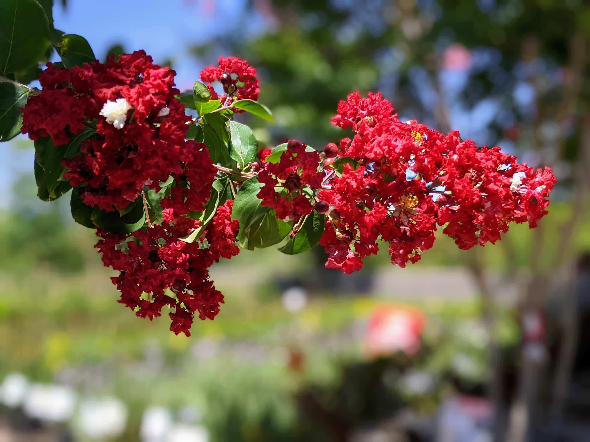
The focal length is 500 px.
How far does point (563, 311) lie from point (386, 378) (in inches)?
60.1

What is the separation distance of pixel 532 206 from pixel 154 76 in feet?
1.47

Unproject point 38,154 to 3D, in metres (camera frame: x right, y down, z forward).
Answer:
(-0.28, -0.07, 0.55)

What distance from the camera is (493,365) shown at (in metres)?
3.30

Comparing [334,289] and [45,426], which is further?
[334,289]

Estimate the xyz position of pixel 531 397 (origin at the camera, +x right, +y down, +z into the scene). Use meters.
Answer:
(1.47, 1.10, 3.12)

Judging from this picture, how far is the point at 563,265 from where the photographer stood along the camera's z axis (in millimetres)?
3939

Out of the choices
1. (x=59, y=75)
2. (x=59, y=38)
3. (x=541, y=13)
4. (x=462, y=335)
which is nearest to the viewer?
(x=59, y=75)

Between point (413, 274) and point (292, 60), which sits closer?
point (292, 60)

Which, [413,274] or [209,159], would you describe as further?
[413,274]

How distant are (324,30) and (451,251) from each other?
2.62m

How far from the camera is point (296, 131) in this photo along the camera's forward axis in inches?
101

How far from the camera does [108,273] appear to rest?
8.98 m

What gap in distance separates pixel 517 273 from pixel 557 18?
1693mm

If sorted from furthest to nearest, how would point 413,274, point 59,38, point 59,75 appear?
1. point 413,274
2. point 59,38
3. point 59,75

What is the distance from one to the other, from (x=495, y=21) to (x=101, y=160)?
2.87 meters

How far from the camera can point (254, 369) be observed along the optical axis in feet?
13.5

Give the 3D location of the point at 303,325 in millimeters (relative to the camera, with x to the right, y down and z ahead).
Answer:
(99, 1293, 6188)

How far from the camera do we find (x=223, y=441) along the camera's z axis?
9.61ft

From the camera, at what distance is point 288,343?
514 centimetres

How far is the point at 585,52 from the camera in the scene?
2.88m

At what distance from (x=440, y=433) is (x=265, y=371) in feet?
4.58

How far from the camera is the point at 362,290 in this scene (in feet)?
40.8
